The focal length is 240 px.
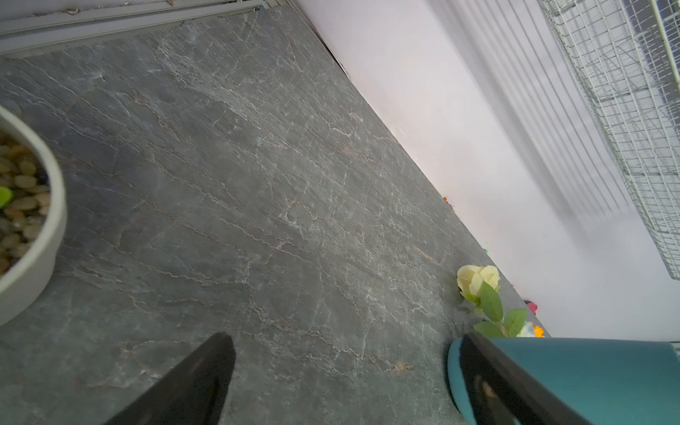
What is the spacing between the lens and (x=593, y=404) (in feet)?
0.743

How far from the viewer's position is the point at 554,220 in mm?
531

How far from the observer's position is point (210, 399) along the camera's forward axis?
81 mm

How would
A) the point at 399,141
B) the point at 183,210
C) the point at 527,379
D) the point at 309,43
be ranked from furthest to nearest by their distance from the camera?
the point at 399,141 > the point at 309,43 > the point at 183,210 > the point at 527,379

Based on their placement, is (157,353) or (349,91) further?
(349,91)

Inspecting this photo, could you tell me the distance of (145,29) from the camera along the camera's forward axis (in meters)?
0.230

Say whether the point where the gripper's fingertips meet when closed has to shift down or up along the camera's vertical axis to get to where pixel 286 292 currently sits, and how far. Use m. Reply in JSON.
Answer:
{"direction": "down", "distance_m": 0.023}

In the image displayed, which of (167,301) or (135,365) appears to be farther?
(167,301)

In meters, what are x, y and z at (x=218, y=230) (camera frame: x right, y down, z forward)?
(-0.108, 0.017, 0.206)

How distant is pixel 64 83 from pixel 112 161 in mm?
63

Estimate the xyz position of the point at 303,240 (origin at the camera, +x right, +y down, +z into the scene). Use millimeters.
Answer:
(-43, 32, 259)

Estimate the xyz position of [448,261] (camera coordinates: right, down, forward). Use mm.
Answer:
(199, 93, 452)

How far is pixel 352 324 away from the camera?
26.1 cm

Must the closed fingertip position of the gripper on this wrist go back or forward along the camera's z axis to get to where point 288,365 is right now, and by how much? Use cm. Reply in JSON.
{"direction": "forward", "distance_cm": 10.8}

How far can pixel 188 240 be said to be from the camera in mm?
189

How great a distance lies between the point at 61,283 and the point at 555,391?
42.2cm

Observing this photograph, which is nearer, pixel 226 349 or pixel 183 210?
pixel 226 349

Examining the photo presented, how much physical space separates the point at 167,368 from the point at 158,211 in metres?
0.103

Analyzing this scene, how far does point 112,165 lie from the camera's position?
0.175 metres

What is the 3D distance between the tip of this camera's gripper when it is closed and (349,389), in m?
0.177

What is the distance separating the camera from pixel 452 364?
326 millimetres

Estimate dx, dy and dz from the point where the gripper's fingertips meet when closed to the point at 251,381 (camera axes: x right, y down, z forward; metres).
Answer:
(-0.070, 0.073, 0.088)

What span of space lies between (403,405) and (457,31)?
508 mm

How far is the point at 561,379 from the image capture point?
245mm

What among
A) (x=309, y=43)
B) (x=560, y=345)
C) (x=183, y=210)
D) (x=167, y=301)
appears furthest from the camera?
(x=309, y=43)

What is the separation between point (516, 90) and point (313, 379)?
51.1 centimetres

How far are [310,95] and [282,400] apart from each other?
35.0 centimetres
